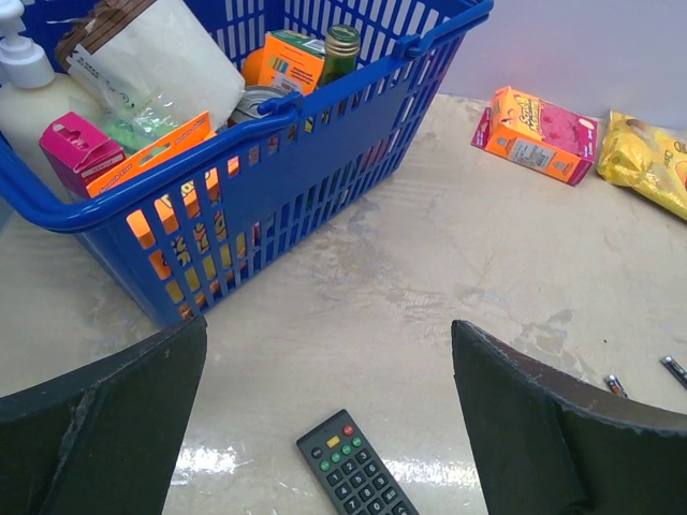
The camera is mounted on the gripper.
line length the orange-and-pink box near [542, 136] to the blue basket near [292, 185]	0.375m
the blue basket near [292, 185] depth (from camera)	0.329m
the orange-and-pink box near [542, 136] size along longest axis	0.159m
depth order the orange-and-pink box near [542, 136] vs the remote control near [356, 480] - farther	the orange-and-pink box
